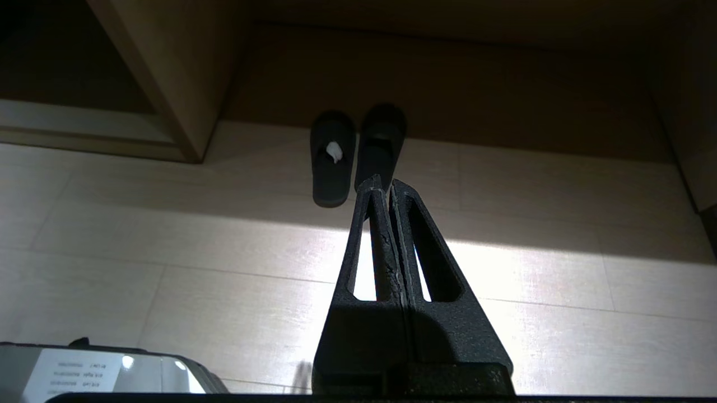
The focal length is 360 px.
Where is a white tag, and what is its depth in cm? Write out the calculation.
Location: (70, 371)
Endpoints: (31, 375), (117, 375)
Apparent span = 117 − 31 = 86 px
Physical span ≈ 9.8 cm
Depth = focal length × physical span / apparent span = 360 × 9.8 / 86 = 41.0 cm
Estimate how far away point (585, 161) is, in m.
0.88
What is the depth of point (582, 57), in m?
1.05
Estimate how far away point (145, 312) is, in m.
0.69
